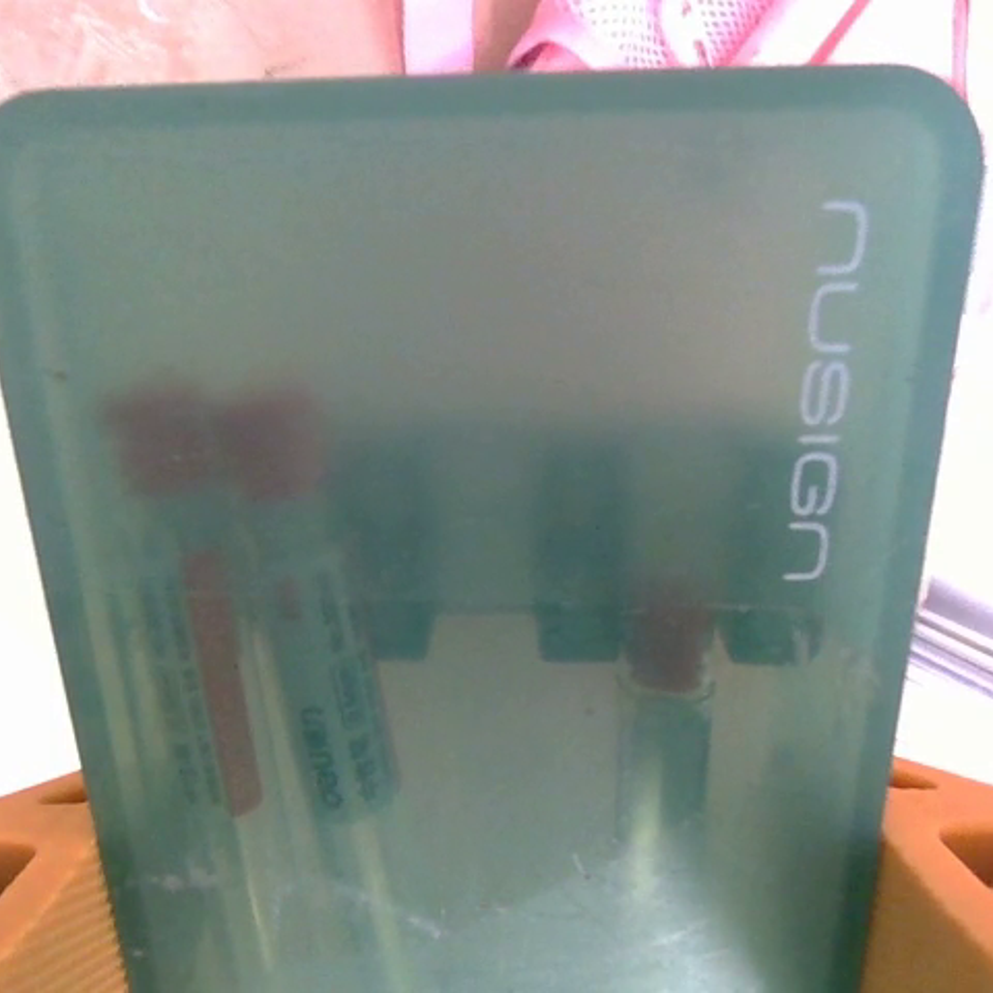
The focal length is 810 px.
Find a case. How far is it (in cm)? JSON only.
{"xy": [460, 414], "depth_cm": 6.0}
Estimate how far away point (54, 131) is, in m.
0.055
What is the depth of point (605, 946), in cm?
7.0
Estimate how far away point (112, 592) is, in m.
0.064
